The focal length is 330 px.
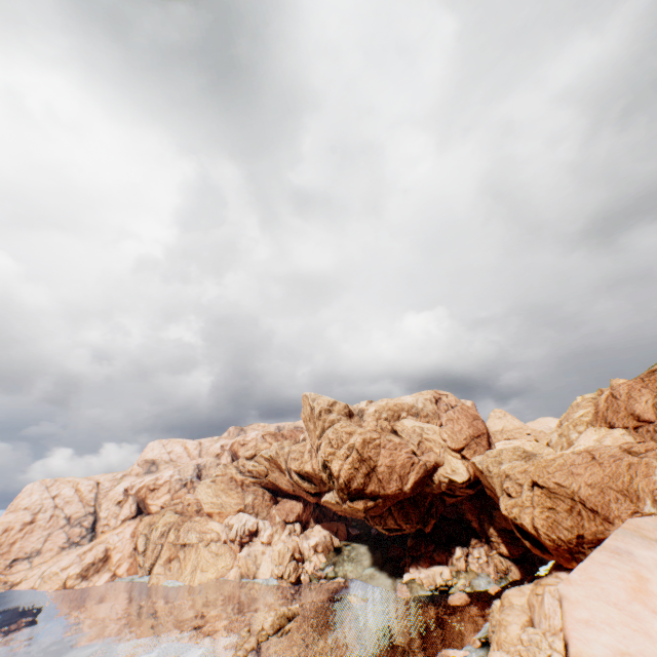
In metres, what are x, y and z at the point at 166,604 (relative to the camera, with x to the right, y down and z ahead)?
(-36.45, 62.14, 74.06)

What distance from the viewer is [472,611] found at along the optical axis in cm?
6091

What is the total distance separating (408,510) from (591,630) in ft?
267

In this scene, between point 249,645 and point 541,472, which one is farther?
point 249,645

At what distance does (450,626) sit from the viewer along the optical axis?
5634cm

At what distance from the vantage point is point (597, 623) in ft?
10.6

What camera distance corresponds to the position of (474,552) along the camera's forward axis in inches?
2997

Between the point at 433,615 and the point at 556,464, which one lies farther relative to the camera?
the point at 433,615

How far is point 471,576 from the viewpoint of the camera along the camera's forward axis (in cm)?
7256

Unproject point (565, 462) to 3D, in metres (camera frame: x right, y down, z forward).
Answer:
(34.82, 19.72, 48.34)

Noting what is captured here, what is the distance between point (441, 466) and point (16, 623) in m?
97.2

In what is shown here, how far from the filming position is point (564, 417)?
230 ft

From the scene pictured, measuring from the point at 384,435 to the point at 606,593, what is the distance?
251 ft

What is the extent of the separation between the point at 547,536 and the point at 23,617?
108 m

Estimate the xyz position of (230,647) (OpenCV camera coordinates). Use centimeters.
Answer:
(-1649, 5361, 5525)

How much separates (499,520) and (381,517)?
1111 inches

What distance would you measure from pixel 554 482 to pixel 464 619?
32.8m

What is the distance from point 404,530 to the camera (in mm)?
77000

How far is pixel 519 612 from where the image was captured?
4281 cm

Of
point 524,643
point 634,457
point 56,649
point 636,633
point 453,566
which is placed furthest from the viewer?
point 453,566

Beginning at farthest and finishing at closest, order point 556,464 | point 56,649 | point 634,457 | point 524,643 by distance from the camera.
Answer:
point 56,649 > point 556,464 > point 634,457 > point 524,643

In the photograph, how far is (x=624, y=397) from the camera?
52.7 metres

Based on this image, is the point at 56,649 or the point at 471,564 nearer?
the point at 56,649
